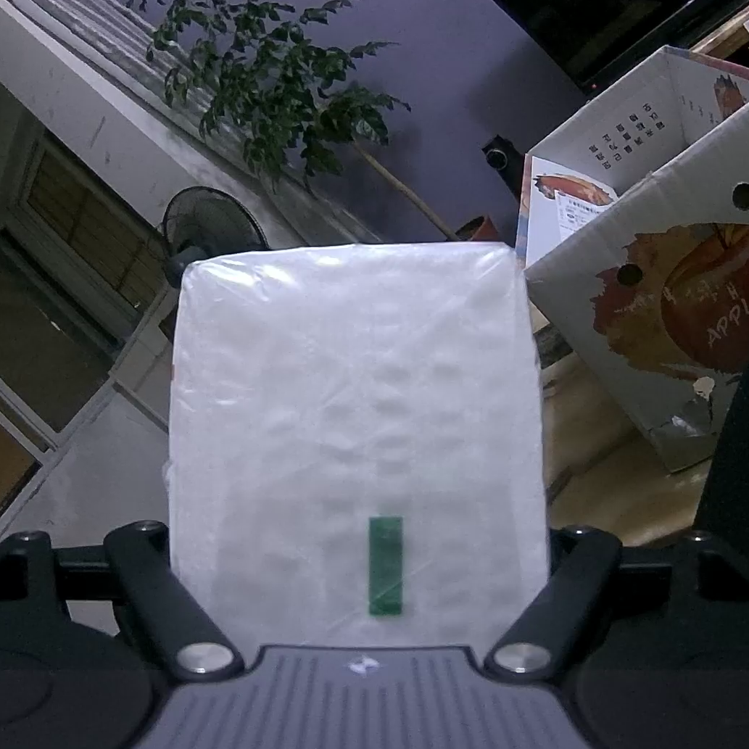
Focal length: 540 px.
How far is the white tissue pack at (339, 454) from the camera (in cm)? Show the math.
Actual span: about 6.5 cm
Endpoints: (170, 460), (540, 448)
Apparent span = sqrt((540 - 170)^2 + (460 - 448)^2) = 370 px
Depth = focal length * actual span / apparent span = 540 * 6.5 / 370 = 9.5 cm
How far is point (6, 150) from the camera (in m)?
2.476
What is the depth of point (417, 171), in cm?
184.8
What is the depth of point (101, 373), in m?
3.110
